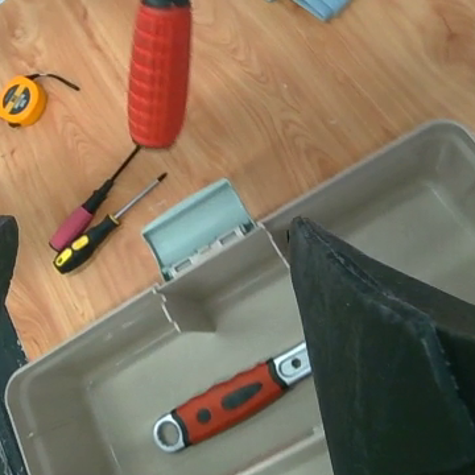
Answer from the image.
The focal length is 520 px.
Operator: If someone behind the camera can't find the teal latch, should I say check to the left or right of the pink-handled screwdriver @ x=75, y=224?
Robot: right
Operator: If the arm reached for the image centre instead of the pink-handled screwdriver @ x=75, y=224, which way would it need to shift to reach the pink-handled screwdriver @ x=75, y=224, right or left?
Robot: left
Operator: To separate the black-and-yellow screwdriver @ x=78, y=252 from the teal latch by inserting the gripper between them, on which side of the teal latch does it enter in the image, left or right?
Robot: left
